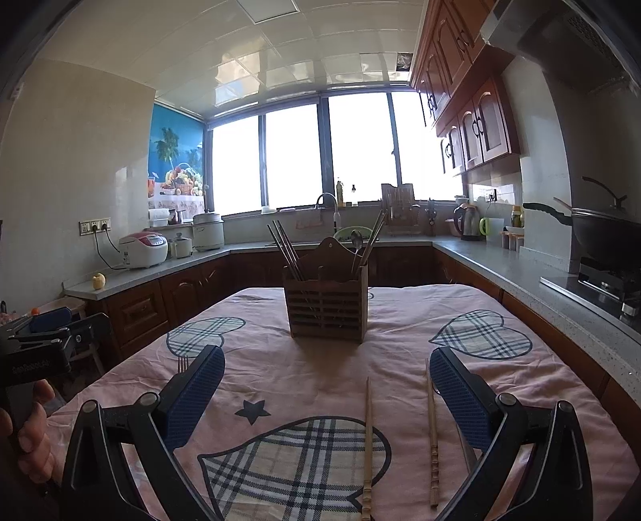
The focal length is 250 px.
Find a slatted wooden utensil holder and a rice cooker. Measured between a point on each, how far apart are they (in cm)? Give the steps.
Slatted wooden utensil holder: at (325, 304), depth ≈ 40.9 cm
Rice cooker: at (208, 225), depth ≈ 164.5 cm
Offset across the image ≈ 95.7 cm
Depth offset = 164.5 - 40.9 = 123.6 cm
Total distance = sqrt(offset across the image^2 + depth offset^2) = sqrt(95.7^2 + 123.6^2) = 156.3 cm
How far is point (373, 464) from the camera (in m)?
0.17
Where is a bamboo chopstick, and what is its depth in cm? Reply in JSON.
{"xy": [430, 400], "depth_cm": 23.8}
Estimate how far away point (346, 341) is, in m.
0.41
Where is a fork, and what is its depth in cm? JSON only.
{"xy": [183, 360], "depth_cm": 34.4}
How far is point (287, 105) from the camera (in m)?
1.95
